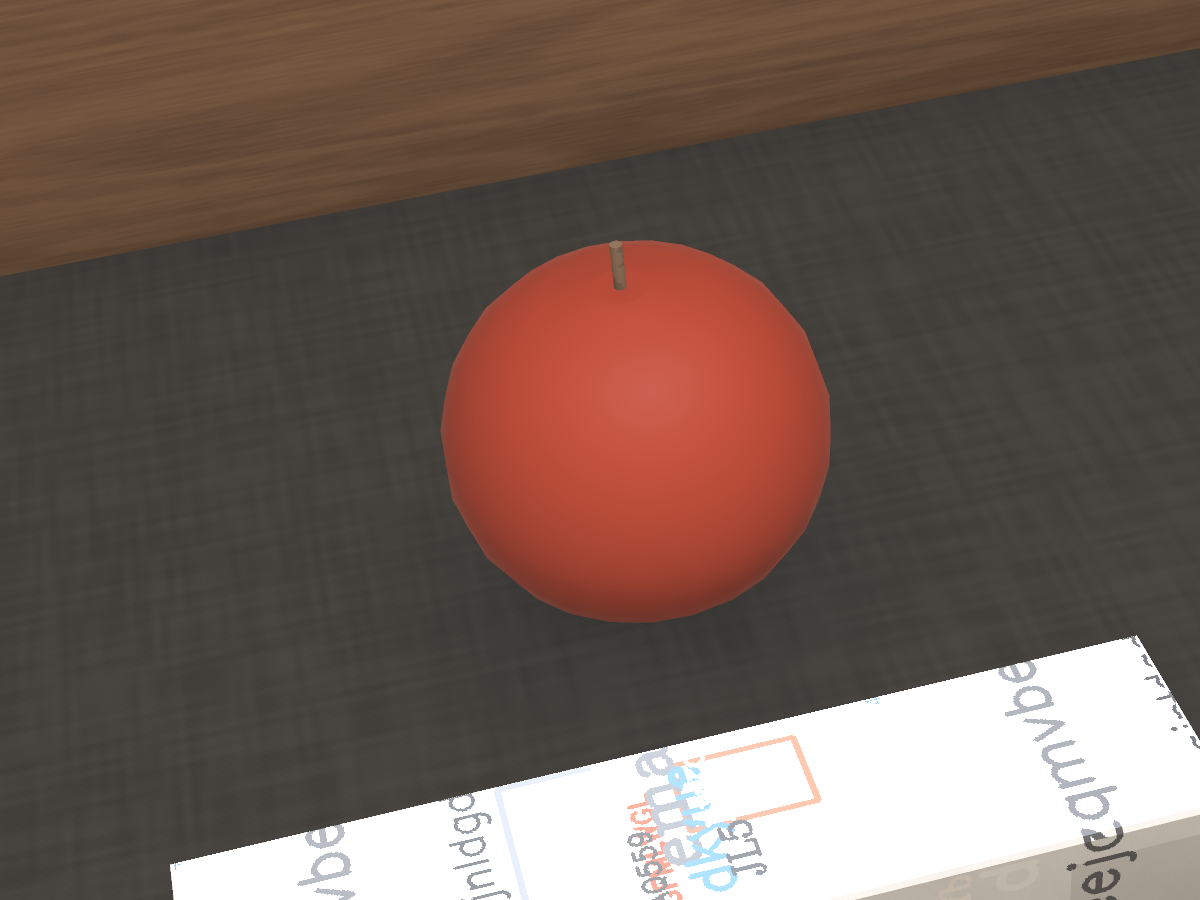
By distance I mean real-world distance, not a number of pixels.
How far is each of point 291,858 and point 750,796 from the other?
0.080 metres

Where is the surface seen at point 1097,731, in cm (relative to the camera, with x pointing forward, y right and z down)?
(39.8, 8.7, 4.9)

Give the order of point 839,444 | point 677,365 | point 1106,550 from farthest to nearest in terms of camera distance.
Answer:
point 839,444
point 1106,550
point 677,365

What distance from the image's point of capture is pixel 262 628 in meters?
0.494

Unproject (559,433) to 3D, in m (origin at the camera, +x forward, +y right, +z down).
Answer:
(0.438, -0.008, -0.003)

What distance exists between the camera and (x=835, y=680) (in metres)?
0.466

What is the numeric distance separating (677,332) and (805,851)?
109mm

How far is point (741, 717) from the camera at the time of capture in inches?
18.15

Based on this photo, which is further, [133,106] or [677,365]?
[133,106]

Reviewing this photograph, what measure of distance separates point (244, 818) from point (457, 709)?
49mm

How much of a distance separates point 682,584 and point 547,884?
0.278ft

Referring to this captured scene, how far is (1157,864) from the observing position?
38.9 cm

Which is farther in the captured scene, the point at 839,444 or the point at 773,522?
the point at 839,444

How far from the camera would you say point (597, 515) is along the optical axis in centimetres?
43.9

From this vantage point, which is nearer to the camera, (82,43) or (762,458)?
(762,458)

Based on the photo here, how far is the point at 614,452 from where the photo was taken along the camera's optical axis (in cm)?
43.5

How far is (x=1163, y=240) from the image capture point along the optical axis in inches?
22.49

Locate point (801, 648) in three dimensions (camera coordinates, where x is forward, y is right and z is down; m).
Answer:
(0.474, 0.042, 0.041)

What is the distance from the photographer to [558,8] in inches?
23.58

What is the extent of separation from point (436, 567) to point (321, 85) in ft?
0.521

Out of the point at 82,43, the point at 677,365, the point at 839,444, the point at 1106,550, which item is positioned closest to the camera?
the point at 677,365

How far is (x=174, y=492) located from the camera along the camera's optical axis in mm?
533

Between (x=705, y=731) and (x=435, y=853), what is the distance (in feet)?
0.278
